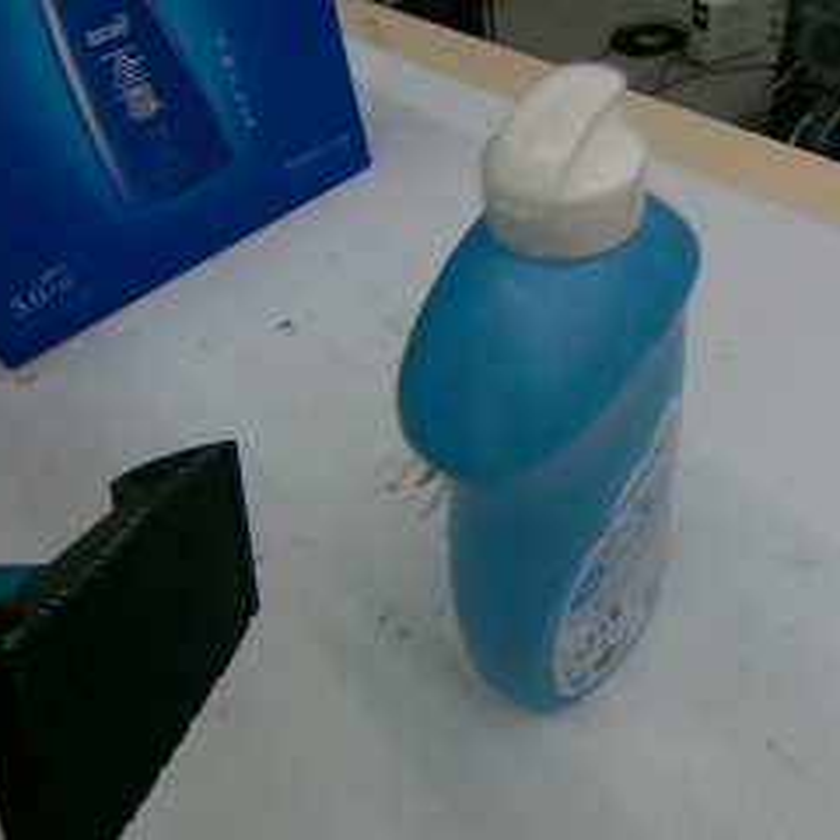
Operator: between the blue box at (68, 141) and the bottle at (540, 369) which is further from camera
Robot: The blue box.
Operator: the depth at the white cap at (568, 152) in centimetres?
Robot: About 14.3 centimeters.
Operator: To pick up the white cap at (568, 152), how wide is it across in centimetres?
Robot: About 3.1 centimeters.
